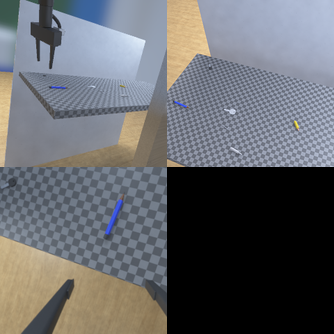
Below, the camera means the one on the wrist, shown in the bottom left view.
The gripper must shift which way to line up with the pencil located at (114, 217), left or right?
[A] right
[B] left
A
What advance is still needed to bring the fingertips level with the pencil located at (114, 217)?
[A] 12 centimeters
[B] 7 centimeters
A
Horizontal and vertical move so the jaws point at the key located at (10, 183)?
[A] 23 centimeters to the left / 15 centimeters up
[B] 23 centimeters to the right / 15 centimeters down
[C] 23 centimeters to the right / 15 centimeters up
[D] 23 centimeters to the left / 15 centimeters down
A
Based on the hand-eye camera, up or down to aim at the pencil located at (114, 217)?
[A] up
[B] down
A
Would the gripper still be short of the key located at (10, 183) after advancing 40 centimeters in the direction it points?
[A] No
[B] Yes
A
